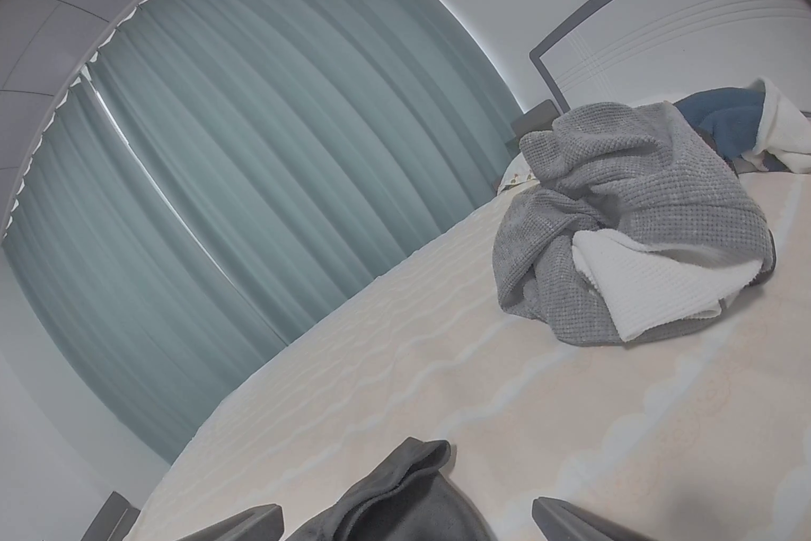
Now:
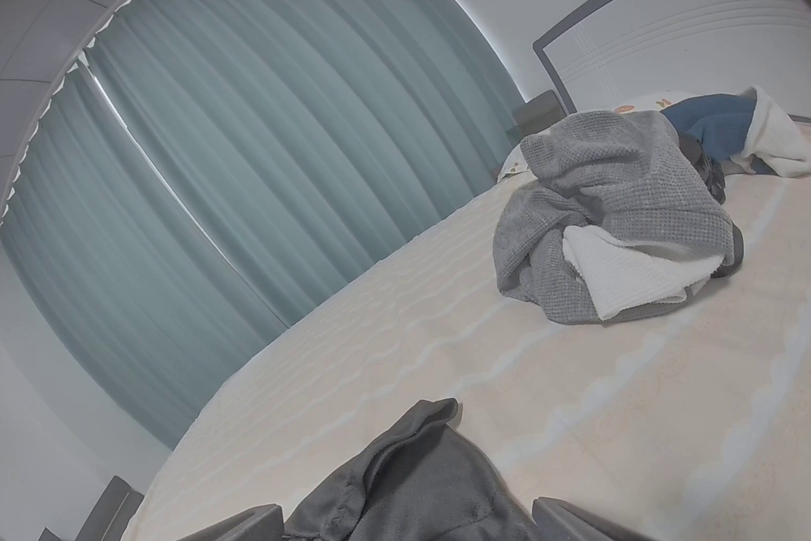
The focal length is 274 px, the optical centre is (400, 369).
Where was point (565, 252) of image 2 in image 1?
[576, 261]
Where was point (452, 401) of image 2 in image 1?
[444, 444]
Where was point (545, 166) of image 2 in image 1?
[549, 166]
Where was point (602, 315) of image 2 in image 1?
[624, 336]
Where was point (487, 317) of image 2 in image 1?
[487, 338]
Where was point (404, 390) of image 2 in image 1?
[392, 423]
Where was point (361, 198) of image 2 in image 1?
[360, 214]
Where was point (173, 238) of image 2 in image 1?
[173, 254]
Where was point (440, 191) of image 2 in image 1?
[441, 207]
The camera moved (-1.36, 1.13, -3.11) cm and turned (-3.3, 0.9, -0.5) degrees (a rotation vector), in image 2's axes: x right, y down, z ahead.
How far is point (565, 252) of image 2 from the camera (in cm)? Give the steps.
Same point in image 1: (576, 261)
Lens distortion: too large to triangulate
Estimated depth ≈ 19.3 cm
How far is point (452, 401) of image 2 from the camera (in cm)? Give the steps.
Same point in image 1: (444, 444)
Lens distortion: small
Without the rotation = (444, 444) rotated by (3.3, -0.9, 0.5) degrees = (438, 427)
Shift in y = 427 − 401 = 26 px
Pixels from centre = 427 − 369 = 58 px
Depth = (focal length × move down − pixels from centre × move ahead) / shift = (274 × 1.13 − 58 × (-3.11)) / 26 = (309.62 − (-180.38)) / 26 = 490 / 26 = 18.8 cm
